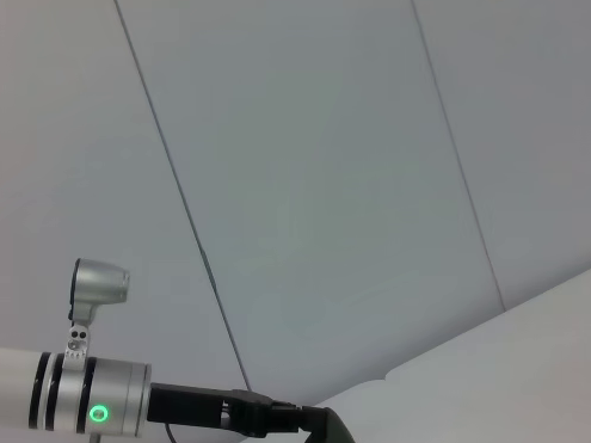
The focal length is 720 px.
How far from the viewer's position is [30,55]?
0.78m

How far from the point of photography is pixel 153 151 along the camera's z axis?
836mm

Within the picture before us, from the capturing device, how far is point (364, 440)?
0.75 metres

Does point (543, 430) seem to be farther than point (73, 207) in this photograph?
No

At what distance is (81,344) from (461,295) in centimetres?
63.2

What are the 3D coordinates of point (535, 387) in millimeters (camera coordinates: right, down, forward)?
(243, 168, 748)

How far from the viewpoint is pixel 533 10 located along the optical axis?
3.443ft

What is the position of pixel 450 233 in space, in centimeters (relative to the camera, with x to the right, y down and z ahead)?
(21.3, 1.6, 100.4)

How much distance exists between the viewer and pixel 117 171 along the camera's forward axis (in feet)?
2.69

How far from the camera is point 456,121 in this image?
1005 millimetres

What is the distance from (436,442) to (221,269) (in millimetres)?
322

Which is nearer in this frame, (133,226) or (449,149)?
(133,226)

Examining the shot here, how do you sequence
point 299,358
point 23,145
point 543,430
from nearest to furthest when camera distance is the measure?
1. point 543,430
2. point 23,145
3. point 299,358

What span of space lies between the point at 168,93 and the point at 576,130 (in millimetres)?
608

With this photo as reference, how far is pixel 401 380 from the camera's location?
2.901 feet

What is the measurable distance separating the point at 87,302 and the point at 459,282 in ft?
2.03

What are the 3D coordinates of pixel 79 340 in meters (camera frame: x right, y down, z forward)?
(-0.153, 0.085, 0.510)

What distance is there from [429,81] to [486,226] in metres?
0.22

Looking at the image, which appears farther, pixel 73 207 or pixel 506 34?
pixel 506 34

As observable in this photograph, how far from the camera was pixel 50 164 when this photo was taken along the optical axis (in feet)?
2.60

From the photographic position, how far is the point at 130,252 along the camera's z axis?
828 mm

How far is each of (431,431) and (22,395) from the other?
0.41 metres

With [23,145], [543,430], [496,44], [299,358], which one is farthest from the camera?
[496,44]
